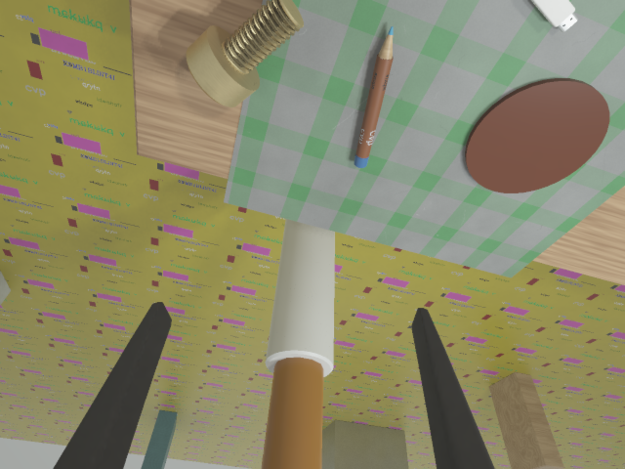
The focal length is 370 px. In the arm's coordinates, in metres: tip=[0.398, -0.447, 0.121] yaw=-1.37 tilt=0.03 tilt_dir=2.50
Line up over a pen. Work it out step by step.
Pen: pixel (374, 101)
Going straight down, the gripper lands at: (313, 93)
Error right in the image ≈ 0.037 m
Error up in the image ≈ 0.001 m
Image right, in the arm's axes = (cos(yaw), sin(yaw)) = (cos(-1.37), sin(-1.37)) = (0.199, -0.980)
Image up, in the arm's axes = (-sin(yaw), cos(yaw)) = (0.980, 0.199)
Move = error right · image right + error up · image up = 0.037 · (0.199, -0.980) + 0.001 · (0.980, 0.199) = (0.008, -0.036) m
New position = tip + move = (0.398, -0.447) + (0.008, -0.036) = (0.406, -0.483) m
Distance to move = √(0.008² + (-0.036)²) = 0.037 m
Lined up before moving (within 0.02 m)? 0.037 ≥ 0.02, so no
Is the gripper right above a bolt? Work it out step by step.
Bolt: pixel (240, 52)
Going straight down, the gripper lands at: (313, 93)
Error right in the image ≈ -0.036 m
Error up in the image ≈ 0.035 m
Image right, in the arm's axes = (cos(yaw), sin(yaw)) = (cos(-1.37), sin(-1.37)) = (0.199, -0.980)
Image up, in the arm's axes = (-sin(yaw), cos(yaw)) = (0.980, 0.199)
Move = error right · image right + error up · image up = -0.036 · (0.199, -0.980) + 0.035 · (0.980, 0.199) = (0.027, 0.042) m
New position = tip + move = (0.398, -0.447) + (0.027, 0.042) = (0.425, -0.405) m
Distance to move = √(0.027² + 0.042²) = 0.050 m
Lined up (within 0.02 m)? 0.050 ≥ 0.02, so no
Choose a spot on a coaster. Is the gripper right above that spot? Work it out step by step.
Coaster: pixel (536, 135)
Going straight down, the gripper lands at: (313, 93)
Error right in the image ≈ 0.145 m
Error up in the image ≈ -0.023 m
Image right, in the arm's axes = (cos(yaw), sin(yaw)) = (cos(-1.37), sin(-1.37)) = (0.199, -0.980)
Image up, in the arm's axes = (-sin(yaw), cos(yaw)) = (0.980, 0.199)
Move = error right · image right + error up · image up = 0.145 · (0.199, -0.980) + (-0.023) · (0.980, 0.199) = (0.006, -0.147) m
New position = tip + move = (0.398, -0.447) + (0.006, -0.147) = (0.404, -0.594) m
Distance to move = √(0.006² + (-0.147)²) = 0.147 m
Lined up (within 0.02 m)? 0.147 ≥ 0.02, so no
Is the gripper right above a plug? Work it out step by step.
Plug: pixel (558, 13)
Going straight down, the gripper lands at: (313, 93)
Error right in the image ≈ 0.124 m
Error up in the image ≈ 0.048 m
Image right, in the arm's axes = (cos(yaw), sin(yaw)) = (cos(-1.37), sin(-1.37)) = (0.199, -0.980)
Image up, in the arm's axes = (-sin(yaw), cos(yaw)) = (0.980, 0.199)
Move = error right · image right + error up · image up = 0.124 · (0.199, -0.980) + 0.048 · (0.980, 0.199) = (0.072, -0.112) m
New position = tip + move = (0.398, -0.447) + (0.072, -0.112) = (0.470, -0.559) m
Distance to move = √(0.072² + (-0.112)²) = 0.133 m
Lined up (within 0.02 m)? 0.133 ≥ 0.02, so no
